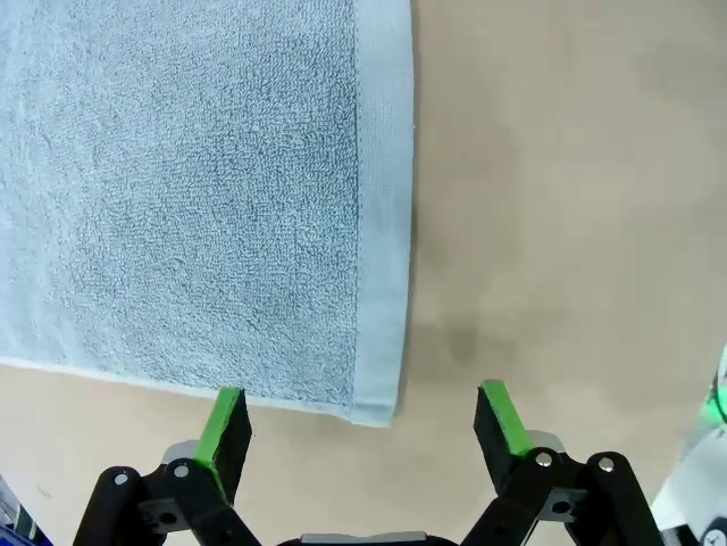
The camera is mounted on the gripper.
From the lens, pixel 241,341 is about 167 millimetres away.
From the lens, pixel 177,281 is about 162 millimetres away.
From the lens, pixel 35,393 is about 210 millimetres away.
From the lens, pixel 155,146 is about 140 millimetres away.
